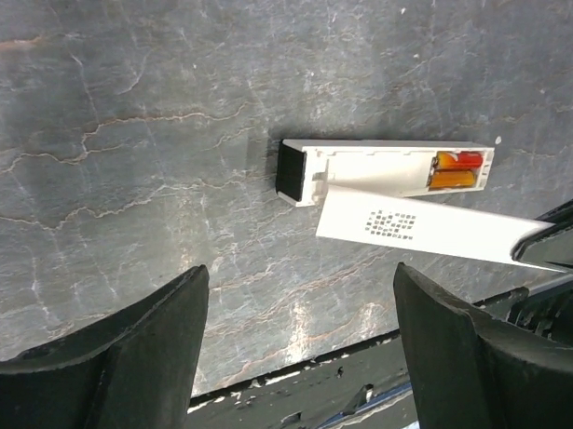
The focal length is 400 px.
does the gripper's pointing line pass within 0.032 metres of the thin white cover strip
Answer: No.
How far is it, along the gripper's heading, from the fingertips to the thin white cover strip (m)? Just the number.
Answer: 0.049
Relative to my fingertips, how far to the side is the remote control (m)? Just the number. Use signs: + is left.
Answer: -0.036
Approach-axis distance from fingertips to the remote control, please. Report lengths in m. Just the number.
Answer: 0.074
